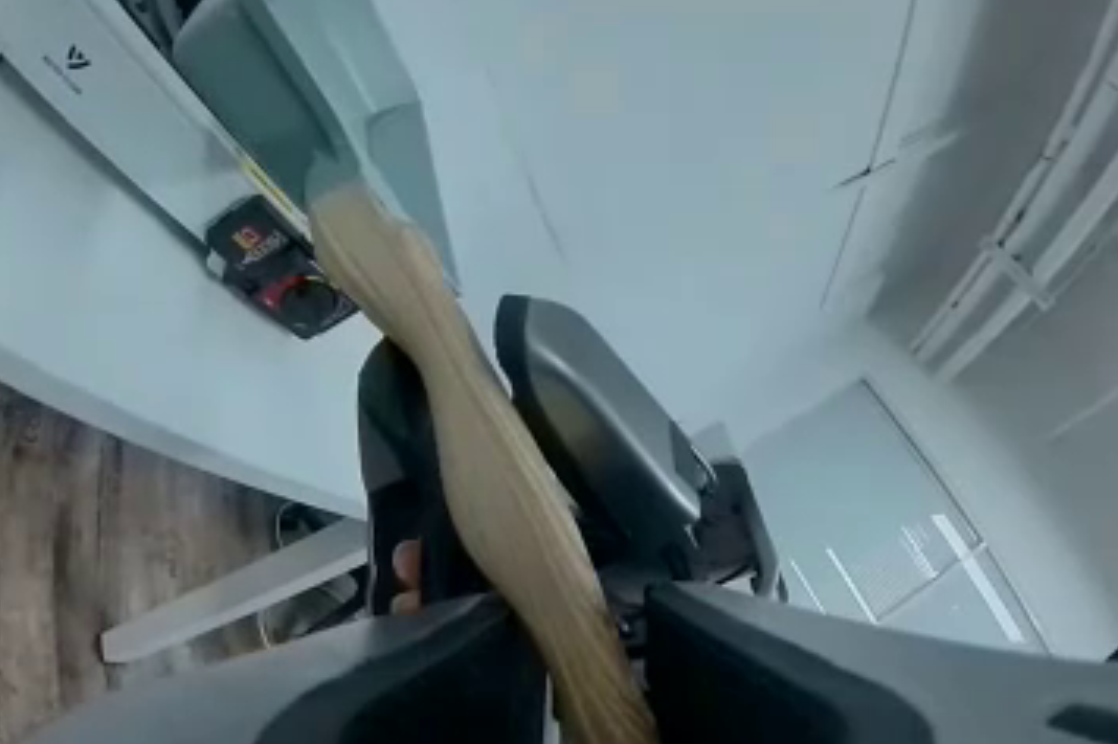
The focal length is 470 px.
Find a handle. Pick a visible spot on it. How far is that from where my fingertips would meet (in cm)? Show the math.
Where the fingertips would meet: at (604, 581), depth ~ 11.0 cm
Handle: at (500, 494), depth ~ 10.1 cm
Forward = object depth - fingertip depth = 10.1 - 11.0 = -0.9 cm
Right of the fingertips ~ -2.4 cm
Down from the fingertips ~ -2.5 cm
Straight-line distance = sqrt(forward**2 + right**2 + down**2) = sqrt((-0.9)**2 + (-2.4)**2 + (-2.5)**2) = 3.6 cm
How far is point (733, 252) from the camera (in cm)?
144.9
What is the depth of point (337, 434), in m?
0.39
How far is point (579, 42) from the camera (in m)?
0.74
